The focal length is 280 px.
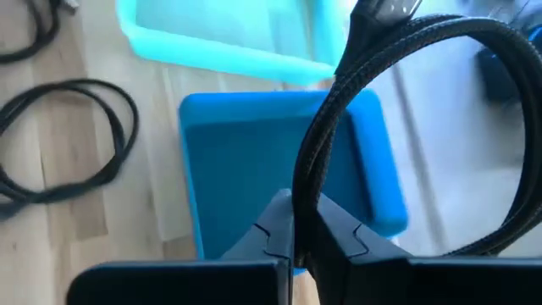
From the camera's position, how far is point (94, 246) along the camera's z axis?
0.827ft

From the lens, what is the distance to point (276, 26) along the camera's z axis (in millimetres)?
387

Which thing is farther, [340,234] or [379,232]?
[379,232]

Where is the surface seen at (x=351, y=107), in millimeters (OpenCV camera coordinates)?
(107, -65, 391)

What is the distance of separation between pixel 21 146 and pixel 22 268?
10.4 centimetres

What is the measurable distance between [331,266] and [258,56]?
0.908ft

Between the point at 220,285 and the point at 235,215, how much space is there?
284 mm

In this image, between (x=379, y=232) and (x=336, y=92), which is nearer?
(x=336, y=92)

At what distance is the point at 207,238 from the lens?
29.5cm

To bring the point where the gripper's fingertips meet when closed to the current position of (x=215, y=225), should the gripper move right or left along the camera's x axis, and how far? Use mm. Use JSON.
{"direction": "left", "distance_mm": 77}

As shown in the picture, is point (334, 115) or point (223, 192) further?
point (223, 192)

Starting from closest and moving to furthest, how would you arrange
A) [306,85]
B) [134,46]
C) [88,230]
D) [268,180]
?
[88,230], [134,46], [268,180], [306,85]

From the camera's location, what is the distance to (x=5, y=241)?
22.7 centimetres

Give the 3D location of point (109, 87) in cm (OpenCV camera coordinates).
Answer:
(-17.3, -6.7, 28.2)

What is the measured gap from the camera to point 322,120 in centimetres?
8.3

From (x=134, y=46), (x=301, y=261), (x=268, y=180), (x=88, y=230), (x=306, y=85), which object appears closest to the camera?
(x=301, y=261)

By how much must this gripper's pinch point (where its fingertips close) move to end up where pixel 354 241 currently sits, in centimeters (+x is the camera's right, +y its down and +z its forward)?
(0.8, 0.2, -4.4)

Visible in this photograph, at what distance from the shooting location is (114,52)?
291mm

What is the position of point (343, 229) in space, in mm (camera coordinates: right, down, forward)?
(17, 20, 71)

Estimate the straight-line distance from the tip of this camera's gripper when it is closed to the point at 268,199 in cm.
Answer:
22.7

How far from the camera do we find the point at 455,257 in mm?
36

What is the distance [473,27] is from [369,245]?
0.074m

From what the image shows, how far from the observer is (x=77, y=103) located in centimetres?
26.7

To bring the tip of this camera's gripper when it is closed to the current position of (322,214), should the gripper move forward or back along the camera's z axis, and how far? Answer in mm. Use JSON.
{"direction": "back", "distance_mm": 29}

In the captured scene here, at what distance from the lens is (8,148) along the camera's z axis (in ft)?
0.784

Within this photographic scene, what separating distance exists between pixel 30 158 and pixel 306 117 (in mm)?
298

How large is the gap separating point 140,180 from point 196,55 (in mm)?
146
